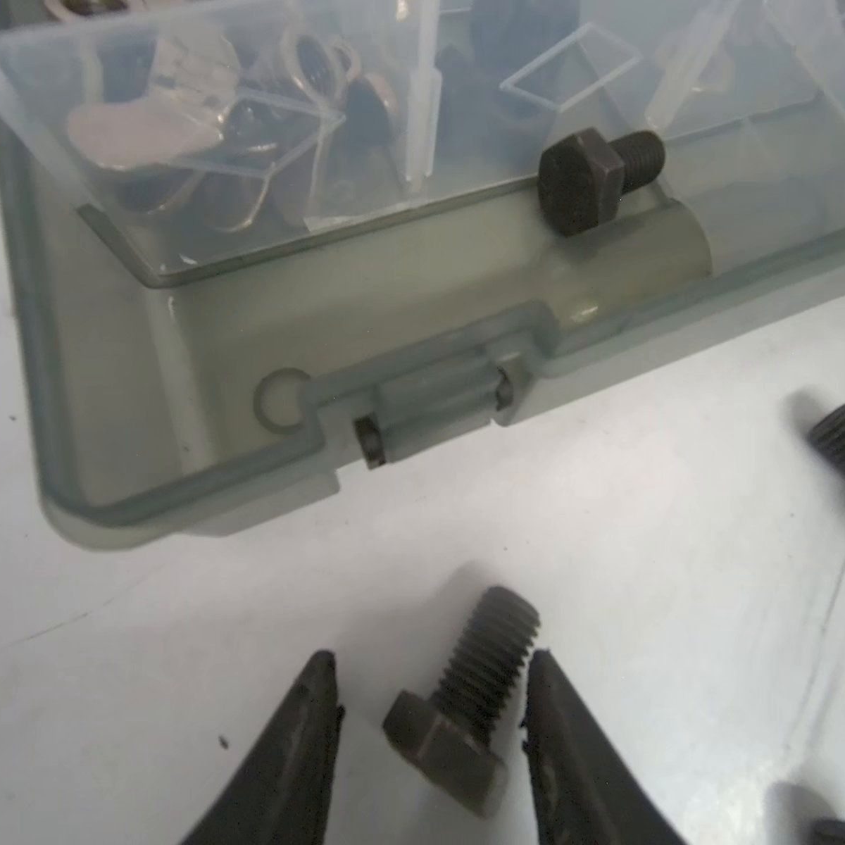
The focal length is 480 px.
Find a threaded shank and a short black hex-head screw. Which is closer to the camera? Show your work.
Threaded shank: pixel (480, 676), depth: about 8.9 cm
Short black hex-head screw: pixel (593, 168), depth: about 11.6 cm
Depths: 8.9 < 11.6
Closer: threaded shank
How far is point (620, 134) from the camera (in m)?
0.135
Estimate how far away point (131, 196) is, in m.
0.095
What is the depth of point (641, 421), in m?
0.123
